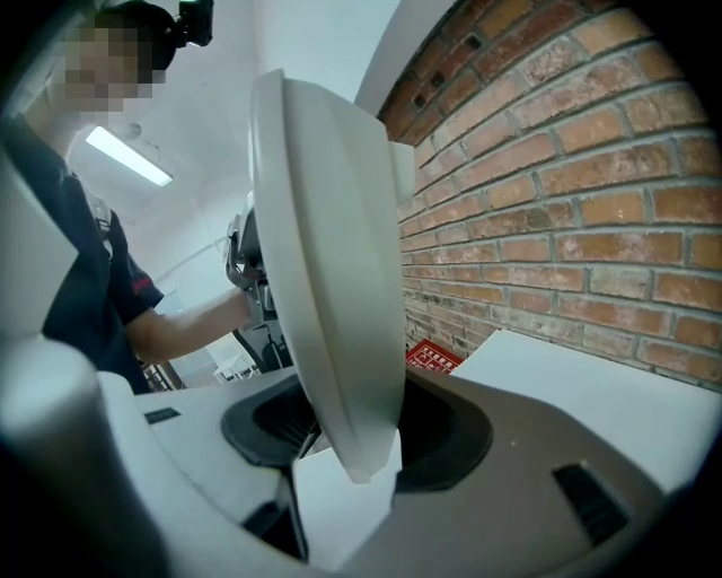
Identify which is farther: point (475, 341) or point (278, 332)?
point (278, 332)

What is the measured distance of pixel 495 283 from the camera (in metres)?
0.359

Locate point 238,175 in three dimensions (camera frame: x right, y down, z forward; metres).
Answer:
(-1.976, -1.797, 2.203)

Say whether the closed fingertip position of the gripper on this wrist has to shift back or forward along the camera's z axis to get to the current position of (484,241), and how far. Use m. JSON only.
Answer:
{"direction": "forward", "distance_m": 0.238}

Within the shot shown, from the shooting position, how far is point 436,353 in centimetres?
68.7

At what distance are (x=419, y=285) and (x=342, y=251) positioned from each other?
70.4 cm

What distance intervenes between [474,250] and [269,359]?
1285 millimetres

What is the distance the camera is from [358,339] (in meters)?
0.062

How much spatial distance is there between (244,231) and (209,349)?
10.215 ft

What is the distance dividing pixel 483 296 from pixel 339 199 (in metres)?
0.509

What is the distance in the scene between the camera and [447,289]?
1.797 feet

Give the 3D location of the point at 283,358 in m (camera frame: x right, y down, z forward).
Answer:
(-0.523, 0.527, 1.093)

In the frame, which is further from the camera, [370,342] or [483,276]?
[483,276]

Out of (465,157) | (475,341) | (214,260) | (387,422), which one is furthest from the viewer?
(214,260)

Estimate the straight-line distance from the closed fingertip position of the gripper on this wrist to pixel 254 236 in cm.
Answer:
13.7

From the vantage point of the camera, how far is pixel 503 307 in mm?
358

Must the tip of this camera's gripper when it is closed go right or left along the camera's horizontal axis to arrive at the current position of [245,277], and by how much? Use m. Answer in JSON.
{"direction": "left", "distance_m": 0.124}

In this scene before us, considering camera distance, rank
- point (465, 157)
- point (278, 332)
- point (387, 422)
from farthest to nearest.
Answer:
point (278, 332)
point (465, 157)
point (387, 422)

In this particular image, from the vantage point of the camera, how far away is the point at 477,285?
1.369 feet

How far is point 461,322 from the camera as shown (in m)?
0.536

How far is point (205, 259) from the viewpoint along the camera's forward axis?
2.142 metres

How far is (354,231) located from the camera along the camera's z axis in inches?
2.18

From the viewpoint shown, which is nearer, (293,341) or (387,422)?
(293,341)

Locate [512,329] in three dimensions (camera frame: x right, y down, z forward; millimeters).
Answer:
(404, 118, 347)

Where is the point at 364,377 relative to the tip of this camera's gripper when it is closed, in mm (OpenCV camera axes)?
(10, -14, -40)

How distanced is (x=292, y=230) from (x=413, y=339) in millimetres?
1108

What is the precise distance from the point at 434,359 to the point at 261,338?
107.1 centimetres
